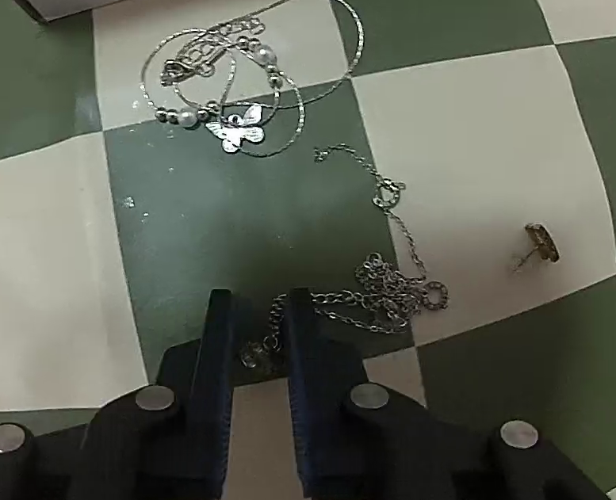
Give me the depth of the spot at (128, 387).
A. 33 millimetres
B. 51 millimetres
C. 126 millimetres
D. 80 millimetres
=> C
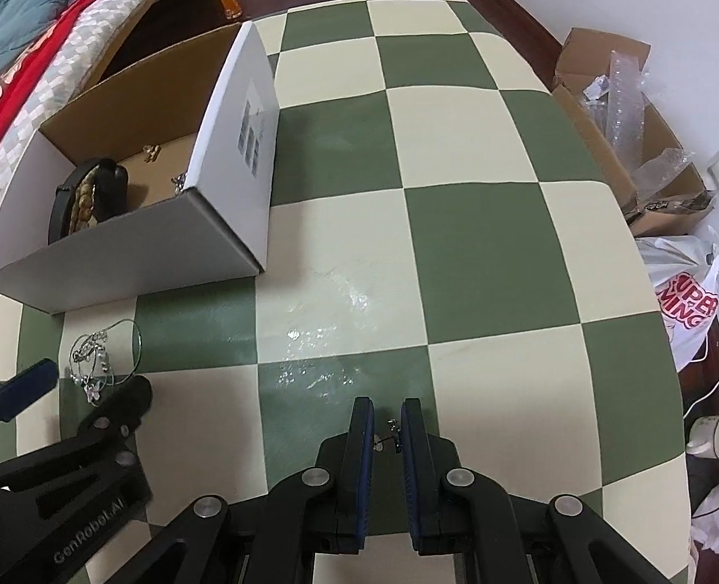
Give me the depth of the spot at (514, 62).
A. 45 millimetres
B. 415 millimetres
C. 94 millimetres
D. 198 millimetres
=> D
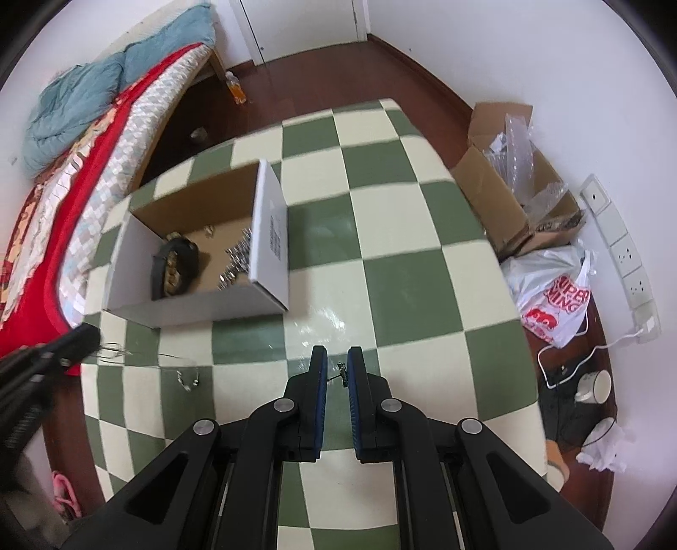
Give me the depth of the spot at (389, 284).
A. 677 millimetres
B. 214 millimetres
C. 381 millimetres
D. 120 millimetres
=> B
